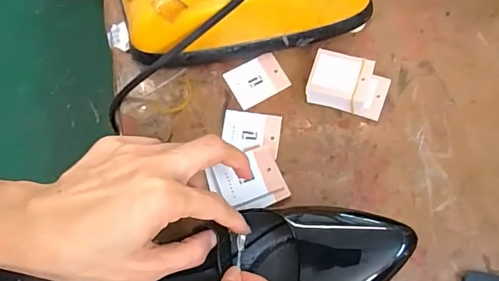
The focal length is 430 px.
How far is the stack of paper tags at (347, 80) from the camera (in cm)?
36.4
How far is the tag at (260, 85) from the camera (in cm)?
38.0
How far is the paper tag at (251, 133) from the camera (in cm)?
36.9
